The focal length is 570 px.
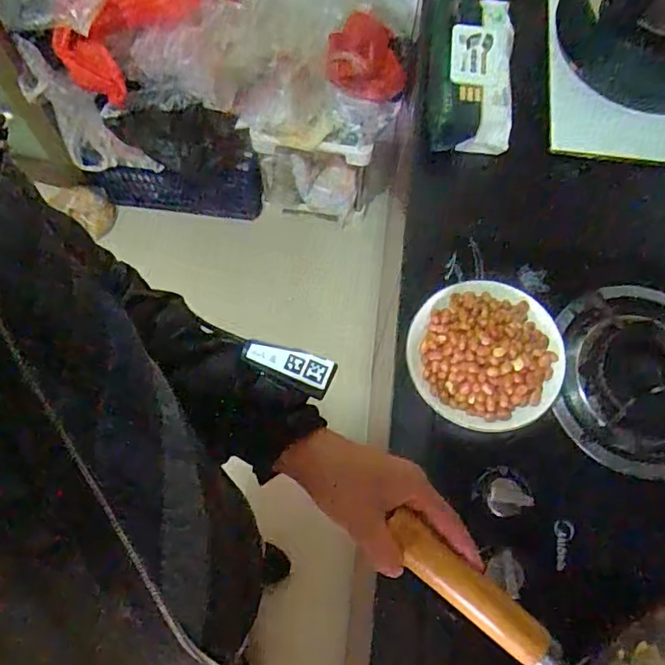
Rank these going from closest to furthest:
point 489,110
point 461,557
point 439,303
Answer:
point 461,557 < point 439,303 < point 489,110

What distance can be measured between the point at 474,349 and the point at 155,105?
983 millimetres

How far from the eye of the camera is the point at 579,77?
0.850 m

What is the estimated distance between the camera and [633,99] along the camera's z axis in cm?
85.1

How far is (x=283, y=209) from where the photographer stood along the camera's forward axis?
61.75 inches

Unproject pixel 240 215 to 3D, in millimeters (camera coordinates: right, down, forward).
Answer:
(-248, -317, 1555)

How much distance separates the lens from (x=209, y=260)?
1.825m

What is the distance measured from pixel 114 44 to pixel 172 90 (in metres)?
0.133

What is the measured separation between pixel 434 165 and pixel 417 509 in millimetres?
1088

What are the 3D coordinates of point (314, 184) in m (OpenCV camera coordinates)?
(-0.044, -0.372, 1.446)

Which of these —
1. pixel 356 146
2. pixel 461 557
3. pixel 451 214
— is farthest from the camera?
pixel 451 214

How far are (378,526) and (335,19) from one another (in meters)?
1.151

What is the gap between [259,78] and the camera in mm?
1302

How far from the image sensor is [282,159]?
1376 mm

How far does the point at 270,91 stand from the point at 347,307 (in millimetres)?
726

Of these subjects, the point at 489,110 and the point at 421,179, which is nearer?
the point at 489,110

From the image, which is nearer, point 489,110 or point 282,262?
point 489,110

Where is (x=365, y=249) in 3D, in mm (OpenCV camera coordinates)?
(95, -236, 1617)

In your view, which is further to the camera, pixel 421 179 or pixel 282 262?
pixel 282 262

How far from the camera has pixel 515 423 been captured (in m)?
0.609

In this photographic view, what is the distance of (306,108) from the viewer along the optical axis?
49.60 inches

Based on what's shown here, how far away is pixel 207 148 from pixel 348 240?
450 millimetres

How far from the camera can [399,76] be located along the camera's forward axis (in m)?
1.192
